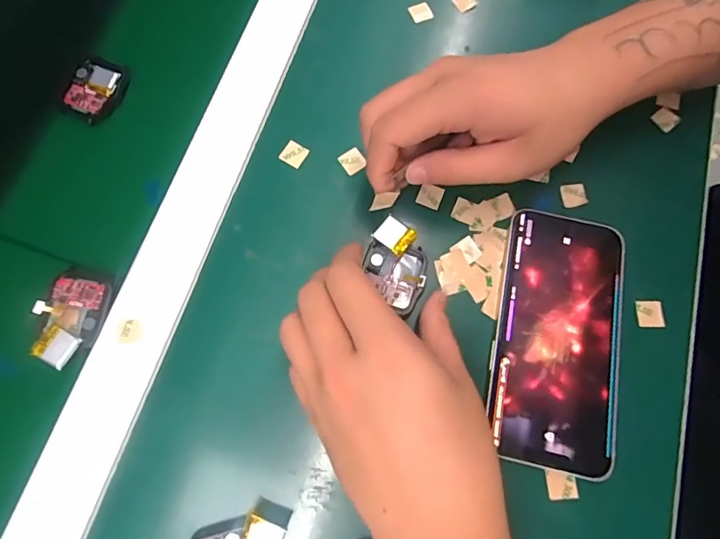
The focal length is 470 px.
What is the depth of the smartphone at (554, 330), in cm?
27.7
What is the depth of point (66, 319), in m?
0.268
